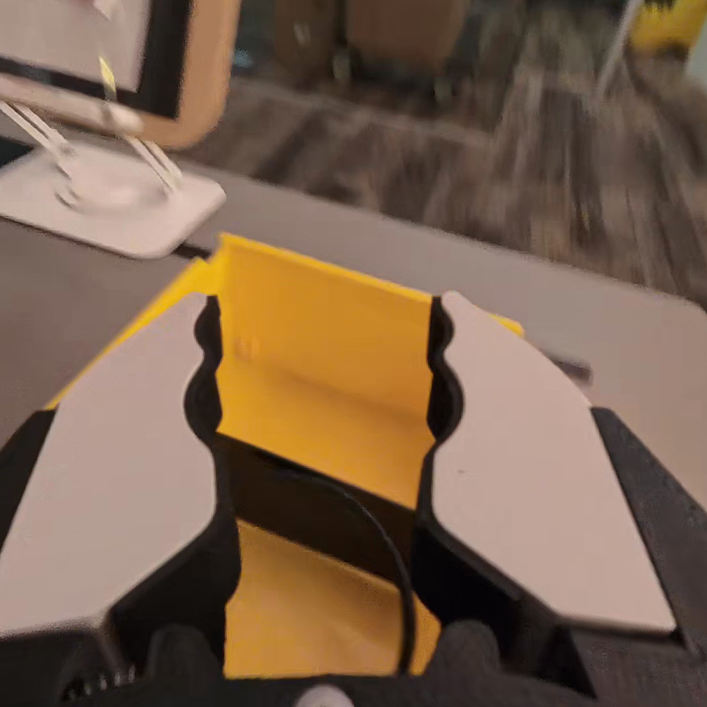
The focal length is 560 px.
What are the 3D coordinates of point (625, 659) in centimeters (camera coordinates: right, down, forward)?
(2.8, 3.2, 6.2)

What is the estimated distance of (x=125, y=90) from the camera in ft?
1.38

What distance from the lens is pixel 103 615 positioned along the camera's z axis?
6.3cm

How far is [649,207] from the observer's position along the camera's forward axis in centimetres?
244.3

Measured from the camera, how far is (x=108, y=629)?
63 mm

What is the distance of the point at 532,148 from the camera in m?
2.78

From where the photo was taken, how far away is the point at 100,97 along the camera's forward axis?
426 mm

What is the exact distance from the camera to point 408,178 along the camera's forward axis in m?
2.35

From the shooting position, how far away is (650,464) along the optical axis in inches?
3.34

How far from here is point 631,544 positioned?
0.240ft
